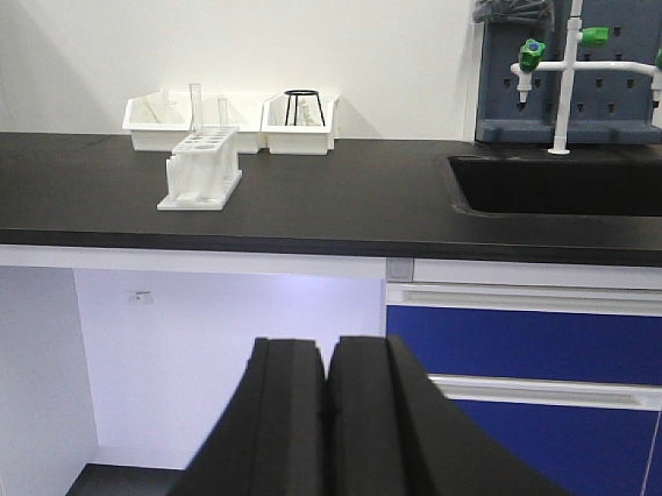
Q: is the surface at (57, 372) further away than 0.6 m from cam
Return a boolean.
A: True
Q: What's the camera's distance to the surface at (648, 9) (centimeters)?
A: Approximately 129.0 cm
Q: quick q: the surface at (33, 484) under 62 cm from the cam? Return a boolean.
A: False
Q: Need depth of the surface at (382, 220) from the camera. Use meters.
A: Approximately 0.851 m
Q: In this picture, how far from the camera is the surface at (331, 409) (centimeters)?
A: Approximately 9.3 cm
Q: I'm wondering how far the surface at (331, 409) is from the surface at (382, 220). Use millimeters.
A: Approximately 765 mm
